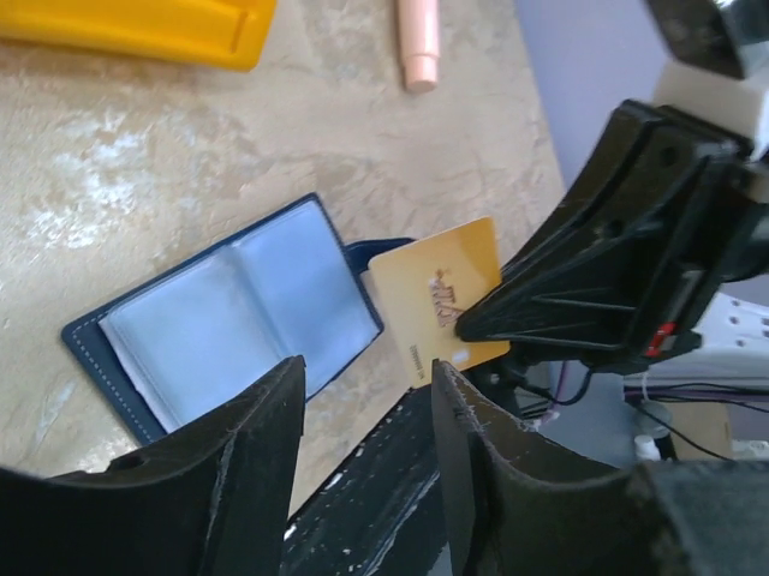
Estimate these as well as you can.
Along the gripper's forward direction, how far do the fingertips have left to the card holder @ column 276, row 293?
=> 8.8 cm
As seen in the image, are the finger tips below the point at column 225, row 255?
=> yes
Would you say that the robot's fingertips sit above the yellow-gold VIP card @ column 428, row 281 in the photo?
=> no
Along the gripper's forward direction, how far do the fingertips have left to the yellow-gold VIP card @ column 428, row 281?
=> 5.5 cm
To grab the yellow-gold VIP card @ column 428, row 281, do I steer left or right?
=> right
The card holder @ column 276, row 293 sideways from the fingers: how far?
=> 5.3 cm to the left
